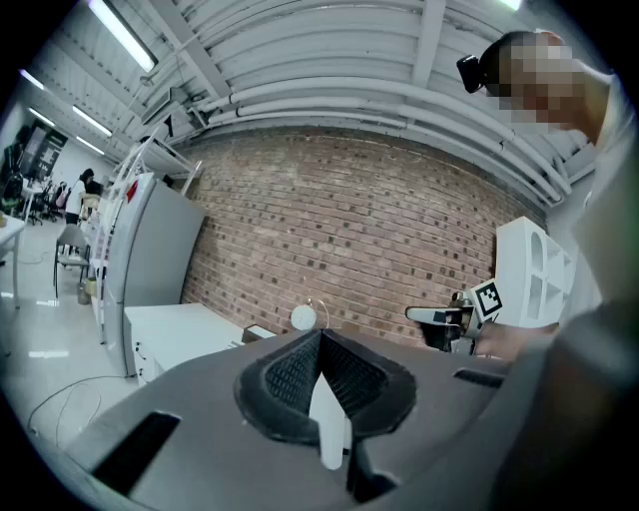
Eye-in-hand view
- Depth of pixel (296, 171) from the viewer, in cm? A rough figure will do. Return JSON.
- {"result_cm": 108}
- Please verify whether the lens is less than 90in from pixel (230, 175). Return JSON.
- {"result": true}
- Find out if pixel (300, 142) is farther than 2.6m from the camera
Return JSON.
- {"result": false}
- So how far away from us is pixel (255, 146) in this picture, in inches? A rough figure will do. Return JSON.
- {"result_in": 48}
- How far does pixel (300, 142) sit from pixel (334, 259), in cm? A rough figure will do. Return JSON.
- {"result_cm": 109}
